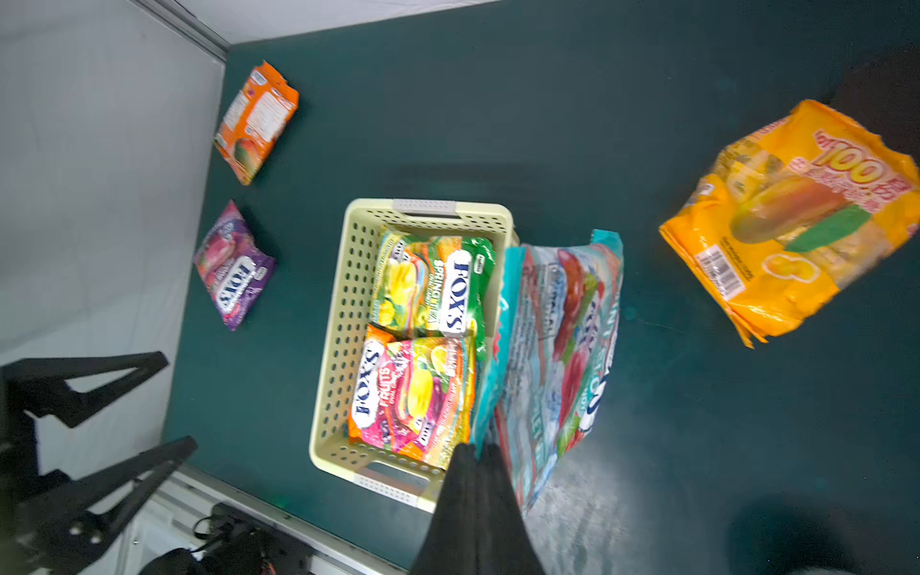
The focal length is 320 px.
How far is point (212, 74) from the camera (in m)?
0.611
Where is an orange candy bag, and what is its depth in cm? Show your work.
Location: (263, 106)
Opposite edges: (228, 162), (282, 76)
Span in pixels = sqrt((282 - 228)**2 + (162 - 76)**2) = 102 px
True span ~ 17.1 cm
Distance = focal length * true span / span in pixels = 320 * 17.1 / 102 = 53.6 cm
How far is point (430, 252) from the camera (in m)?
0.393
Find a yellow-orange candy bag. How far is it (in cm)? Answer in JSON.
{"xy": [803, 206], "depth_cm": 28.3}
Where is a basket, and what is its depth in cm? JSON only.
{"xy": [400, 470], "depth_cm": 37.2}
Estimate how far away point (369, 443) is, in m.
0.391
